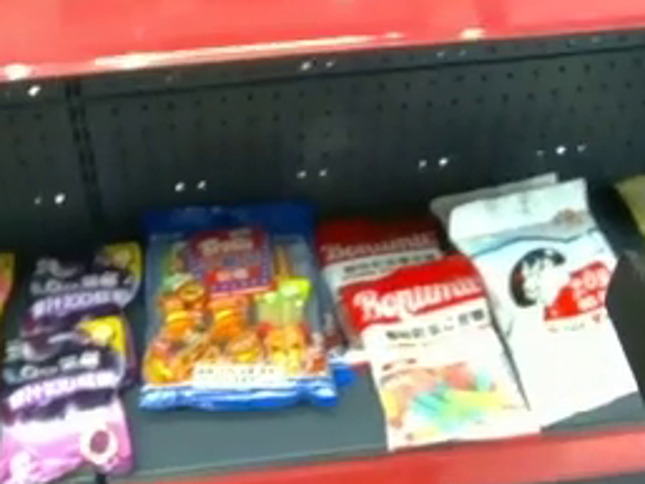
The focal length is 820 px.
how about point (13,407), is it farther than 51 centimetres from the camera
Yes.
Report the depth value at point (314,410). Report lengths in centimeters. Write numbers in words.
Sixty-seven centimetres.
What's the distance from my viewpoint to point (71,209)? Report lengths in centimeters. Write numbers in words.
Seventy-nine centimetres.
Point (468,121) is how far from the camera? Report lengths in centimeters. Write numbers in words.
Eighty-two centimetres.
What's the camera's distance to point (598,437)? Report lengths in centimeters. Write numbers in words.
Sixty-eight centimetres.
